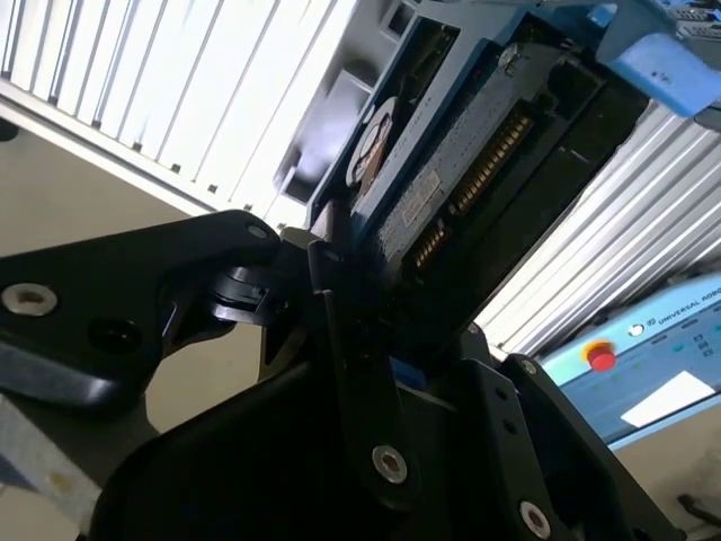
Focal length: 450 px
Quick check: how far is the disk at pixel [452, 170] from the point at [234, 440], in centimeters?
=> It comes to 7.7 cm.
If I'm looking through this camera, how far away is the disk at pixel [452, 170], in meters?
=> That's 0.109 m.
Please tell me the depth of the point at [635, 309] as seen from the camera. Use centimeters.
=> Estimated at 49.6 cm.
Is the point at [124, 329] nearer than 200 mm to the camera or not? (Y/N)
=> Y
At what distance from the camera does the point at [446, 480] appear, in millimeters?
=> Roughly 79 mm from the viewpoint.
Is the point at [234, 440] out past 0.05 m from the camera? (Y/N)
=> Y
